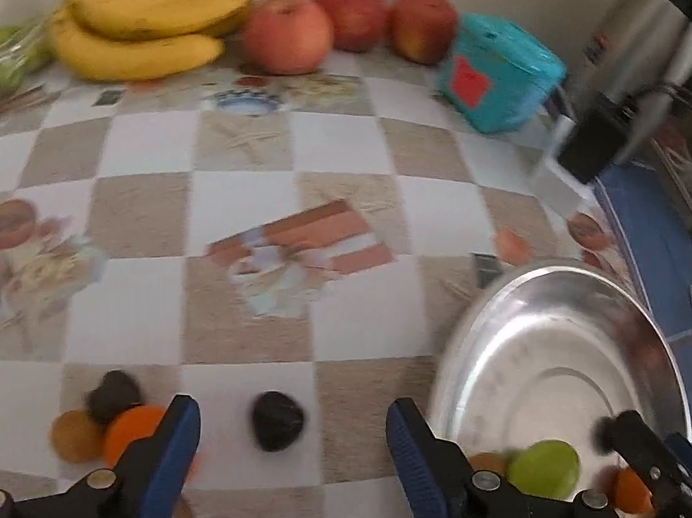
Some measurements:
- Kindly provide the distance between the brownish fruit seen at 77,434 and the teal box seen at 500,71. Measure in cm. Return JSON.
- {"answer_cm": 35.6}
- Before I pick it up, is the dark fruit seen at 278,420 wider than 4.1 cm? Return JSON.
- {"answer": false}
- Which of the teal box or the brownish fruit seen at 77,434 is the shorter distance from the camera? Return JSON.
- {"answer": "brownish fruit"}
